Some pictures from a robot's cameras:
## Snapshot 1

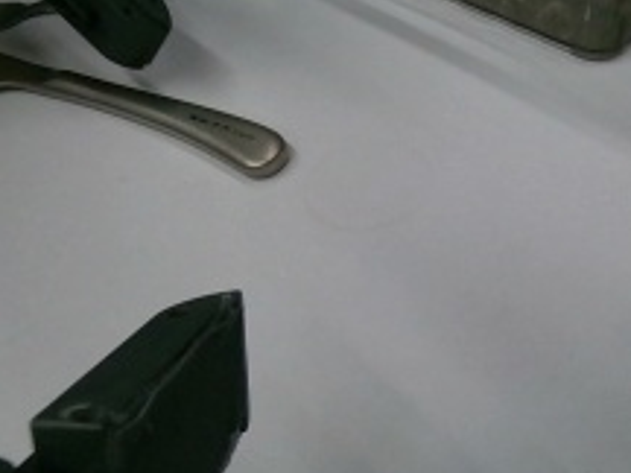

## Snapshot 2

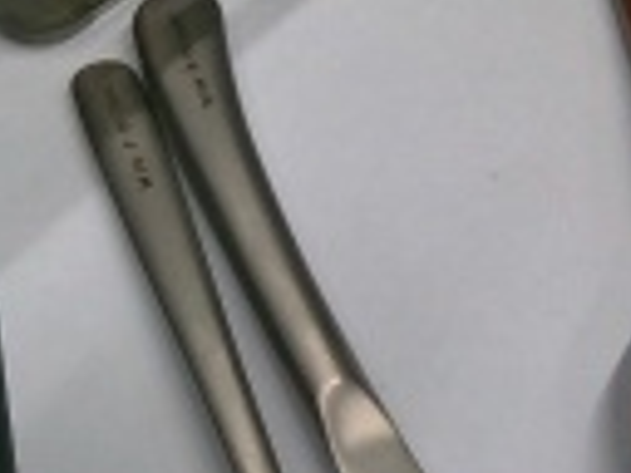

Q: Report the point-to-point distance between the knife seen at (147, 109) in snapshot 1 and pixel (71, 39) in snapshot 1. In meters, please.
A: 0.080 meters
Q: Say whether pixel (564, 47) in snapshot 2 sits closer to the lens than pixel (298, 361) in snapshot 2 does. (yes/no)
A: no
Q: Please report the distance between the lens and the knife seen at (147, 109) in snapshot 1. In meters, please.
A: 0.238 meters
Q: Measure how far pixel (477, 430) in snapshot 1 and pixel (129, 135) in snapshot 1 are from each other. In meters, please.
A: 0.163 meters
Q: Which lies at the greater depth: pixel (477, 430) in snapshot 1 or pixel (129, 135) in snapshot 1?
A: pixel (129, 135) in snapshot 1
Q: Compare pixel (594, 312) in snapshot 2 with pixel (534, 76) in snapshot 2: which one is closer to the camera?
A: pixel (594, 312) in snapshot 2
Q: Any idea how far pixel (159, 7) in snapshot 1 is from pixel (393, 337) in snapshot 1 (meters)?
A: 0.148 meters
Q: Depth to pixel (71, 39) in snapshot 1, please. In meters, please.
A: 0.294 meters
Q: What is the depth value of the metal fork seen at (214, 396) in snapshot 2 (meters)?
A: 0.163 meters
